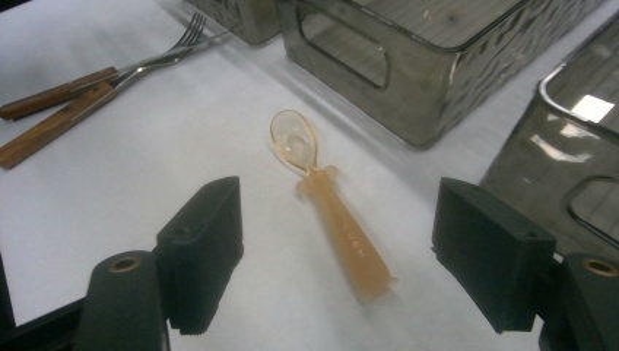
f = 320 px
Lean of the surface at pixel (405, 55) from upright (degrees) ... 0 deg
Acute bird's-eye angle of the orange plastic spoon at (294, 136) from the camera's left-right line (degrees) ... 69 deg
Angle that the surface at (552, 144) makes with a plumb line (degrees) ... 1 deg
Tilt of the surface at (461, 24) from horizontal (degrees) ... 0 deg
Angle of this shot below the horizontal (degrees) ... 57 deg
